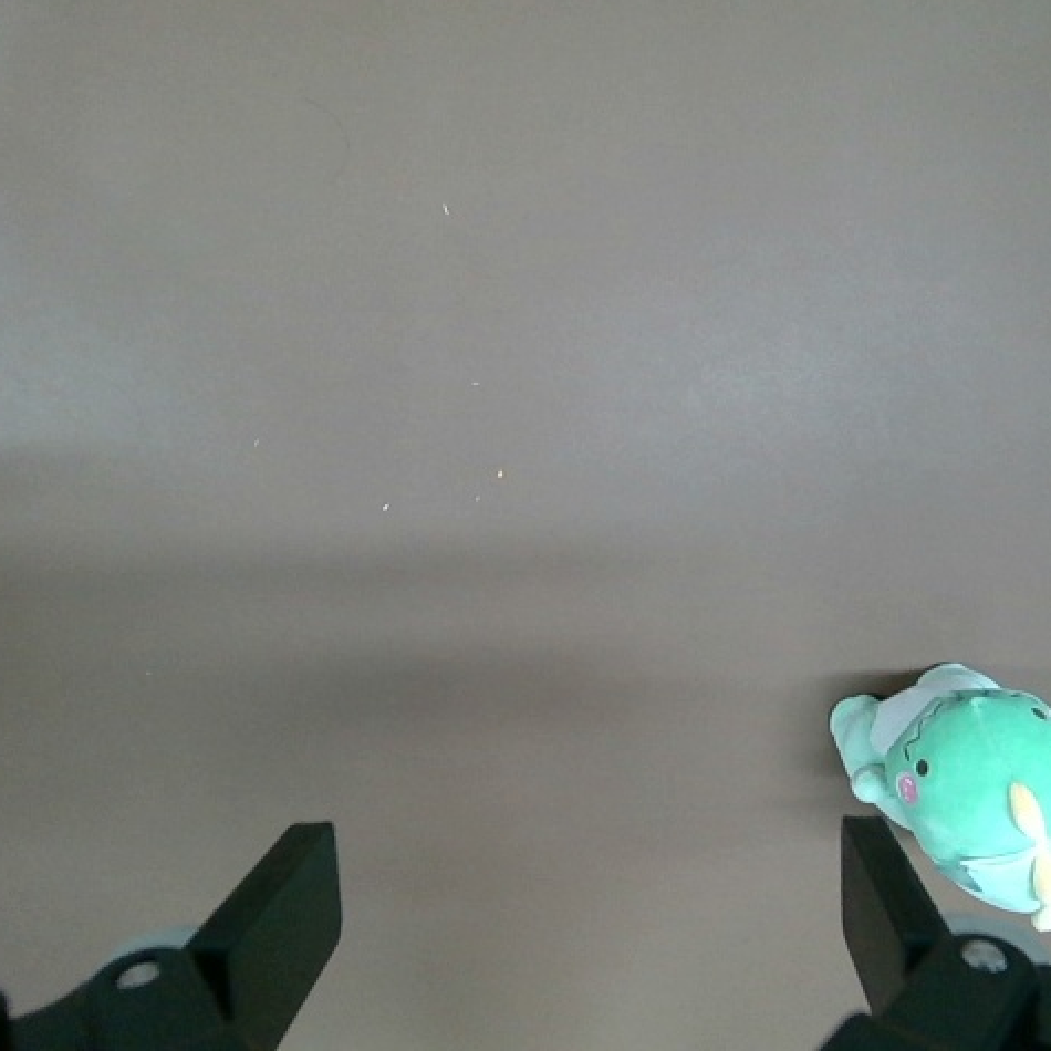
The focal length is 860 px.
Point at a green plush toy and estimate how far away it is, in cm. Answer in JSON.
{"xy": [968, 762], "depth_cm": 42.8}
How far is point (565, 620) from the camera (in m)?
0.593
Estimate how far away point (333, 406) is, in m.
0.580
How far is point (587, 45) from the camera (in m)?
0.558
